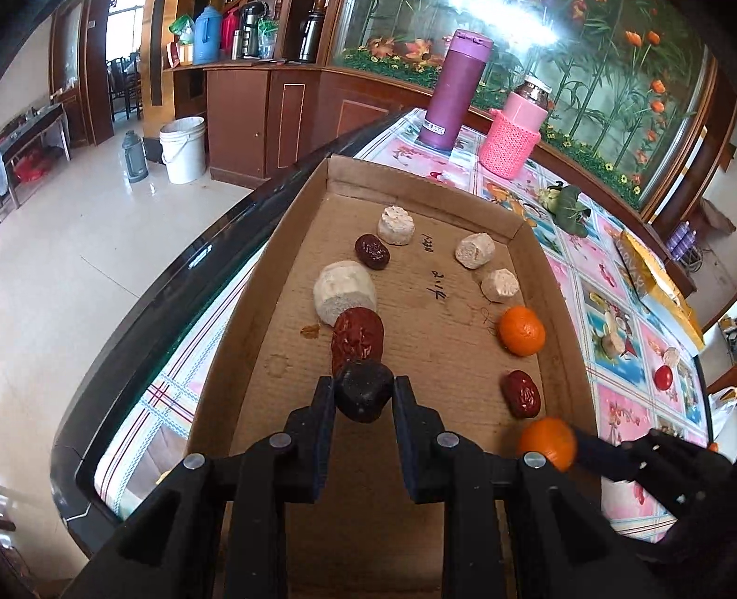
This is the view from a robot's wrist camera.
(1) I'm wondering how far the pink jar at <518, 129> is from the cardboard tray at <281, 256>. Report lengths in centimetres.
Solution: Just about 40.9 centimetres.
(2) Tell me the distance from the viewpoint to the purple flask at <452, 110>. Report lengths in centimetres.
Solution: The depth is 37.1 centimetres.
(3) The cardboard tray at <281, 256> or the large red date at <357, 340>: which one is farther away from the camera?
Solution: The cardboard tray sits farther back.
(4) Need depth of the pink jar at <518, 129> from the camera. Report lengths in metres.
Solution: Maybe 0.344 metres.
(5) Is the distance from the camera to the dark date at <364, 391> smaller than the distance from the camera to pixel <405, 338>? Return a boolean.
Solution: true
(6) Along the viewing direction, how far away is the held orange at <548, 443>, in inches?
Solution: That's 4.2 inches.
